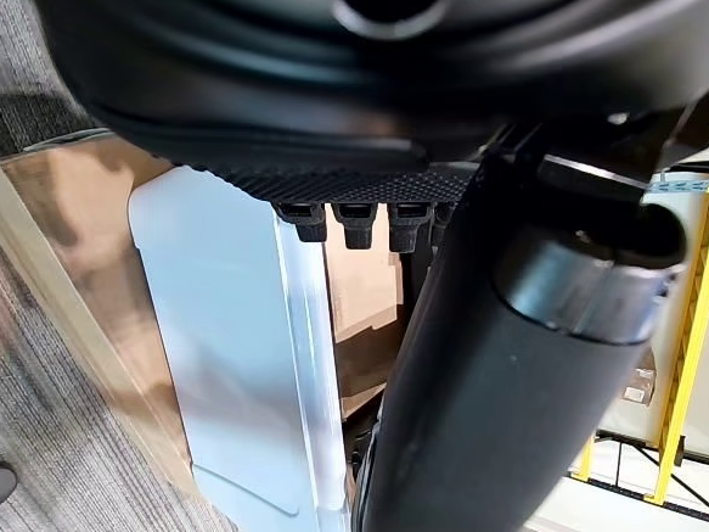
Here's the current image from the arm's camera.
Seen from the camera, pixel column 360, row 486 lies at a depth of 9.6 centimetres.
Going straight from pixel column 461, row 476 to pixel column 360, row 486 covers 3.7 centimetres.
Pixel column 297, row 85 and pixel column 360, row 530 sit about 10.4 centimetres from each other.
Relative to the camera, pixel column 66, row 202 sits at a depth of 42.5 centimetres.
